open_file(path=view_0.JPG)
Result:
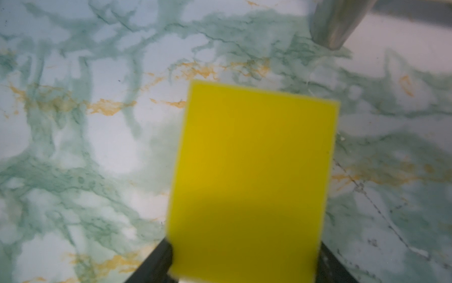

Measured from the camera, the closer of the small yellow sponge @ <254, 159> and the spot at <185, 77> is the small yellow sponge @ <254, 159>.
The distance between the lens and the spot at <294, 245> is 7.2 cm.
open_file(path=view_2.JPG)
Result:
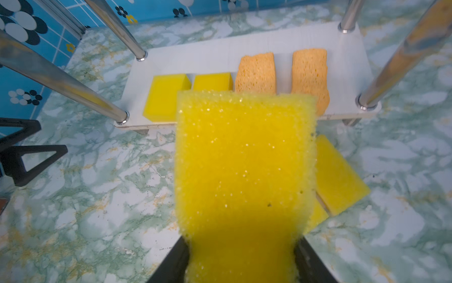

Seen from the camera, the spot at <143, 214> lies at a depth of 36.4 cm.
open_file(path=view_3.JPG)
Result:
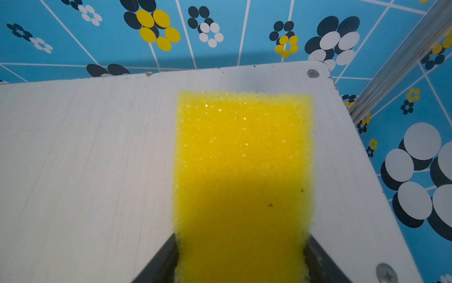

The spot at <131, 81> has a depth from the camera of 18.4 cm.
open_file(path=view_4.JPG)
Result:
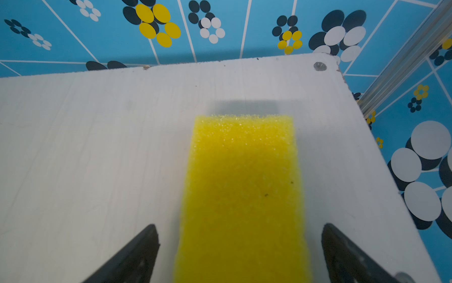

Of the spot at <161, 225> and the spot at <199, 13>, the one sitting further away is the spot at <199, 13>.
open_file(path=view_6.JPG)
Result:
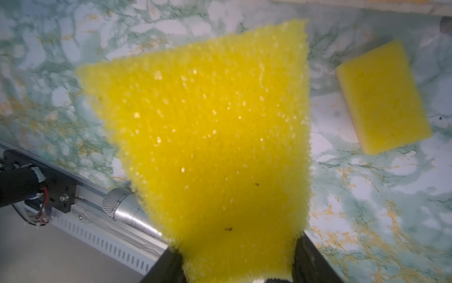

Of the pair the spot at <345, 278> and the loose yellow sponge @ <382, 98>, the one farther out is the spot at <345, 278>.
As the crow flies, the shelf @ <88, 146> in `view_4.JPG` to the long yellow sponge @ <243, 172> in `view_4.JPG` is 12.8 cm.
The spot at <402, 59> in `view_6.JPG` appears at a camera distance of 17.9 cm.
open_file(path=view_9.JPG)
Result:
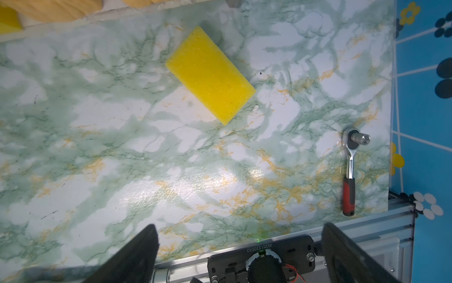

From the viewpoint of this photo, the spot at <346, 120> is 27.5 cm away.
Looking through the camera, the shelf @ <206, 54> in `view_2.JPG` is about 37.8 cm away.
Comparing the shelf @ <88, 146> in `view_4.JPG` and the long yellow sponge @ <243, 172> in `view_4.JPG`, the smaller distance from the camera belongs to the long yellow sponge.
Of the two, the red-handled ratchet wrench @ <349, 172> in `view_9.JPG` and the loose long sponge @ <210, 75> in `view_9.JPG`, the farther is the red-handled ratchet wrench.
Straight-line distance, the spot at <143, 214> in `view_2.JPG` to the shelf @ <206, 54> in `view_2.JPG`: 34.4 cm.
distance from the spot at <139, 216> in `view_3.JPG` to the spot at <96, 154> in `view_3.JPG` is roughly 6.5 cm
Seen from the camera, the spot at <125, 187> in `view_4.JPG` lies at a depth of 12.6 cm.
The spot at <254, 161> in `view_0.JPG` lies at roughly 7.5 cm from the camera.
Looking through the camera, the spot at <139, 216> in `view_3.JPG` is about 12.6 cm away.
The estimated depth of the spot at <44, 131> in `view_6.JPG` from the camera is 39.1 cm.
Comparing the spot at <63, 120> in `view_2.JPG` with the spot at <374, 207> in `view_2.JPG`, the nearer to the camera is the spot at <374, 207> in `view_2.JPG`.
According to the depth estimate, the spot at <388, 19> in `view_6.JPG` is 19.3 cm from the camera.
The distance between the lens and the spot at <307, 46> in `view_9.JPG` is 25.0 cm.
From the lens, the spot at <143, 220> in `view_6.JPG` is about 29.7 cm away.
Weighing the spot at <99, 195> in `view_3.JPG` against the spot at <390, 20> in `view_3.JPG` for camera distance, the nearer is the spot at <99, 195> in `view_3.JPG`.
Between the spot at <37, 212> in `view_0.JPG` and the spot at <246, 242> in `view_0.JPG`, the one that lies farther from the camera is the spot at <37, 212> in `view_0.JPG`.
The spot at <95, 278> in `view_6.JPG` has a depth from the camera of 39.0 cm.
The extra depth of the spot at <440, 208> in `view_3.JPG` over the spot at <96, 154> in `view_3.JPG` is 16.0 cm.
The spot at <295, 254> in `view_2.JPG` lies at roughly 7.4 cm from the camera.
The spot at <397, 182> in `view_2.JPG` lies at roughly 26.1 cm from the camera.
